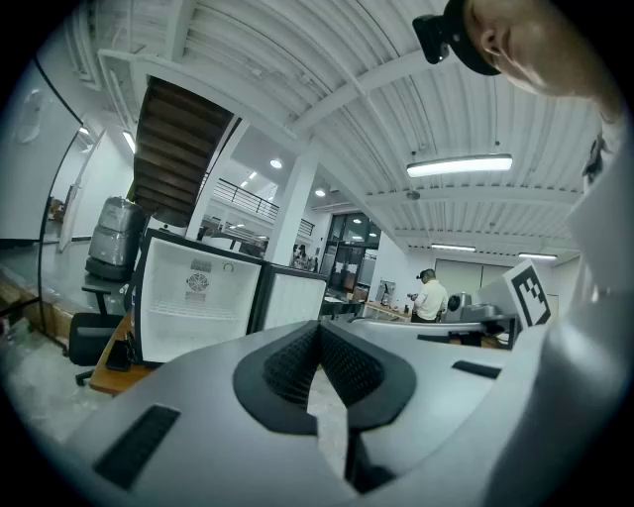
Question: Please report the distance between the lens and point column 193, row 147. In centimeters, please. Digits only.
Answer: 149.6

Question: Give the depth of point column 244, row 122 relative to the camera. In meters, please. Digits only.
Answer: 1.369

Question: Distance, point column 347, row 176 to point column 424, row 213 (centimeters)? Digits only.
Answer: 190.4

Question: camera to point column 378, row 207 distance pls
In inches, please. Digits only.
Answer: 129.9

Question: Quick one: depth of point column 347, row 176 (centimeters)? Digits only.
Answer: 238.7

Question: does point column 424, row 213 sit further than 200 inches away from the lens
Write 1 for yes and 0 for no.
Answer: 0

